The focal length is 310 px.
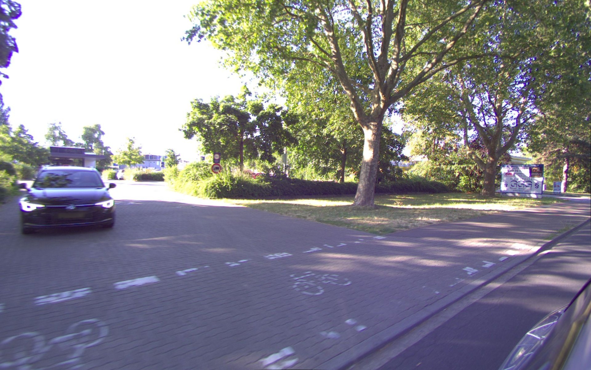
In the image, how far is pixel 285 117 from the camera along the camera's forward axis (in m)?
19.6

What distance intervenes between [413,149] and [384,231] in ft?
95.9

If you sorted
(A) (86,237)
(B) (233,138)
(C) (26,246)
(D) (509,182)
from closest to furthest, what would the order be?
1. (C) (26,246)
2. (A) (86,237)
3. (B) (233,138)
4. (D) (509,182)

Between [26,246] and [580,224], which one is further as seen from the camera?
[580,224]

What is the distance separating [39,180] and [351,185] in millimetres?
19415

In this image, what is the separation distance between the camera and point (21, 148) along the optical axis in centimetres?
4063

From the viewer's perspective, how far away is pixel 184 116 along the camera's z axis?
18435mm

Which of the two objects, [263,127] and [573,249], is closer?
[573,249]

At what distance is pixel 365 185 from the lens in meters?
14.4

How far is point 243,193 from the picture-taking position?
697 inches

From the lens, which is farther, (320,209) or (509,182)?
(509,182)

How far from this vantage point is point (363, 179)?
14454 millimetres

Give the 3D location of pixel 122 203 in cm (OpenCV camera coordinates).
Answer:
(-682, 85, 1236)

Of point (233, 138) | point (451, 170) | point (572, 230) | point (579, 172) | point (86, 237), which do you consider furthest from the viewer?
point (579, 172)

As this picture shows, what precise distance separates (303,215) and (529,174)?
2620cm

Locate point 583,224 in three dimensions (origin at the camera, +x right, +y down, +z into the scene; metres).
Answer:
(10.59, 1.50, 11.09)

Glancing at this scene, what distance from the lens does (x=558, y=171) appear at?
45.5 meters

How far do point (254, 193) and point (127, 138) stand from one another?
39.7 metres

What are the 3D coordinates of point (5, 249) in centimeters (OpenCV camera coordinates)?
(-502, 114, 535)

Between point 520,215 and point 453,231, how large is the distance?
6.33 m

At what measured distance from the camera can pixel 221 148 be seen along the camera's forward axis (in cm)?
1912

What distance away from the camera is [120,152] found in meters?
48.2

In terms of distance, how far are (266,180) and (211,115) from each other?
16.3 ft
